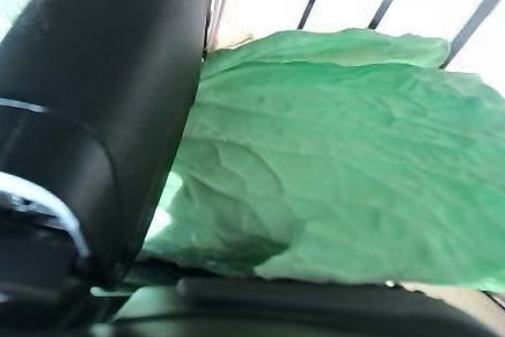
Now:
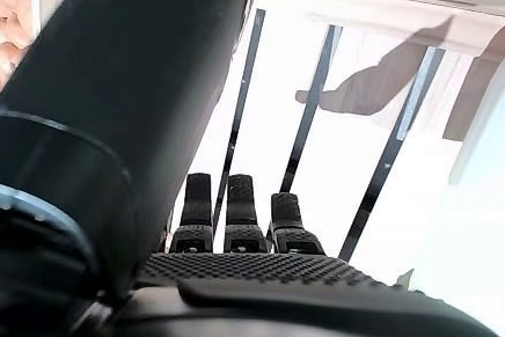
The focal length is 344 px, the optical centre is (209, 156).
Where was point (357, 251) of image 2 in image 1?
out of view
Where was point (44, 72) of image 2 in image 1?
on the gripper
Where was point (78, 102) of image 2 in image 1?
on the gripper
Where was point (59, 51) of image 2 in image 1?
on the gripper
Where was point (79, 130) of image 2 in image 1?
on the gripper
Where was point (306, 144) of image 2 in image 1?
out of view
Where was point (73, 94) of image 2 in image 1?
on the gripper
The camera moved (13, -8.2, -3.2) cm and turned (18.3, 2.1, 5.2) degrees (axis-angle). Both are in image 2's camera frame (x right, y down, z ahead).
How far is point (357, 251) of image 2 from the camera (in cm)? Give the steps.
Match in image 1: out of view, so can't triangulate
Depth ≈ 28.2 cm
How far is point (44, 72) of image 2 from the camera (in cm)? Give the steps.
Match in image 1: it moves with the camera, so can't triangulate
Depth ≈ 5.3 cm
